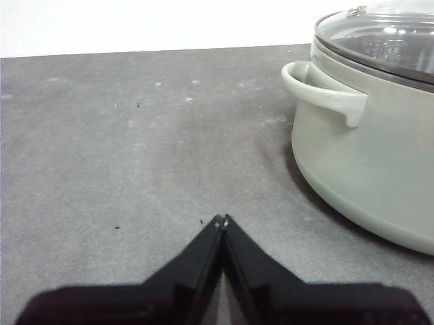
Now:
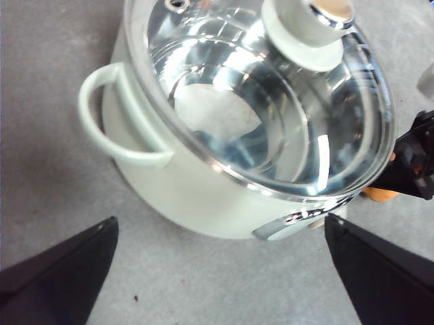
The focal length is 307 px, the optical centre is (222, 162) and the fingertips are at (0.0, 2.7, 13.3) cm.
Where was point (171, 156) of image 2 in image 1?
[365, 102]
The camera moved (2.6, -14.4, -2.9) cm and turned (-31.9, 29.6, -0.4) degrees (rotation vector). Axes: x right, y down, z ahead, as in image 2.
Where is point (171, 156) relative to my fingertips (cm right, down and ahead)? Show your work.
In image 1: (365, 102)
Lens distortion: small
Corrected for the turn = (365, 102) rotated by (31.9, -29.6, 0.4) degrees = (210, -104)
Disparity in y = -104 - 156 = -260 px
Pixels from centre = -104 - 162 = -266 px
Depth = (focal length * move down - pixels from centre * move ahead) / disparity = (307 * (-14.4) - (-266) * (-2.9)) / (-260) = (-4420.8 - 771.4) / (-260) = -5192.2 / (-260) = 20.0 cm
Right of the camera = (x - centre x) * depth / focal length = (171 - 222) * 20.0 / 307 = -3.3 cm
Down from the camera = (y - centre y) * depth / focal length = (156 - 162) * 20.0 / 307 = -0.4 cm
Offset = (right, down, depth) - fingertips = (-3.3, -0.4, 20.0) - (0.0, 2.7, 13.3) = (-3.3, -3.1, 6.7) cm
Between the fingers? no
